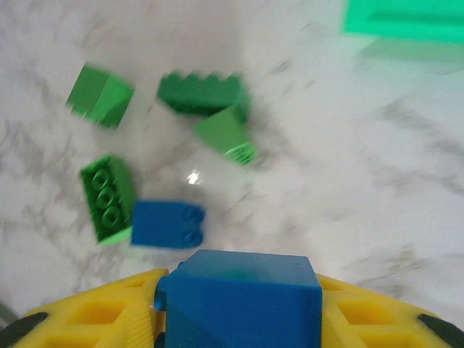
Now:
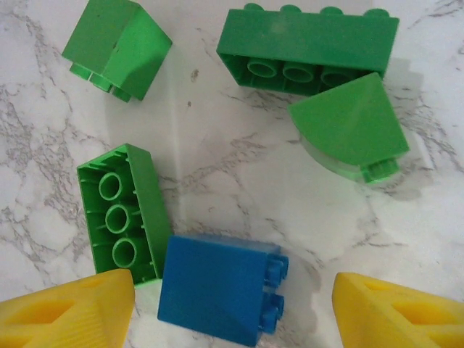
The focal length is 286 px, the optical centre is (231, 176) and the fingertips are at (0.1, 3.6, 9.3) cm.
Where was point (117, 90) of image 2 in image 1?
[101, 121]
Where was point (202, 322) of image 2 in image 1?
[153, 240]
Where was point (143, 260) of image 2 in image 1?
[120, 221]
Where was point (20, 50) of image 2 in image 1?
[31, 99]
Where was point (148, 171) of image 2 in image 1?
[122, 170]
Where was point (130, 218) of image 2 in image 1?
[112, 197]
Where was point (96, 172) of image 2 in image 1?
[89, 174]
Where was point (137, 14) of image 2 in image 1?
[111, 79]
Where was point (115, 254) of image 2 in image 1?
[104, 220]
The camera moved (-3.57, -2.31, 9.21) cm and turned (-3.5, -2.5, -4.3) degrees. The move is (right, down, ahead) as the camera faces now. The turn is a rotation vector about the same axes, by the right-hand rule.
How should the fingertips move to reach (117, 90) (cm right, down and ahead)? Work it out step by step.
In image 1: (101, 121)
Lens distortion: small
Without the rotation = (101, 121) rotated by (3.5, 2.5, 4.3) degrees = (119, 95)
Parallax in y = 95 - 90 = 5 px, too small to triangulate
Estimated depth ≈ 15.3 cm
Right of the camera = (x - centre x) · depth / focal length = (117 - 231) · 15.3 / 286 = -6.1 cm
Down from the camera = (y - centre y) · depth / focal length = (90 - 176) · 15.3 / 286 = -4.6 cm
Offset = (right, down, depth) - fingertips = (-6.1, -4.6, 15.3) - (0.1, 3.6, 9.3) = (-6.2, -8.2, 6.0) cm
Would closing now pinch that exact spot? no
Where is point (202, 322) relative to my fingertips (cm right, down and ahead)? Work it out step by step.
In image 1: (153, 240)
Lens distortion: small
Without the rotation = (153, 240) rotated by (3.5, 2.5, 4.3) degrees = (163, 216)
Parallax in y = 216 - 322 = -106 px
Pixels from centre = 216 - 176 = 40 px
Depth = (focal length · move down - pixels from centre · move ahead) / parallax = (286 · (-2.31) - 40 · 9.21) / (-106) = (-660.66 - 368.4) / (-106) = -1029.06 / (-106) = 9.7 cm
Right of the camera = (x - centre x) · depth / focal length = (202 - 231) · 9.7 / 286 = -1.0 cm
Down from the camera = (y - centre y) · depth / focal length = (322 - 176) · 9.7 / 286 = 5.0 cm
Offset = (right, down, depth) - fingertips = (-1.0, 5.0, 9.7) - (0.1, 3.6, 9.3) = (-1.1, 1.4, 0.4) cm
Would closing now pinch that exact spot? maybe
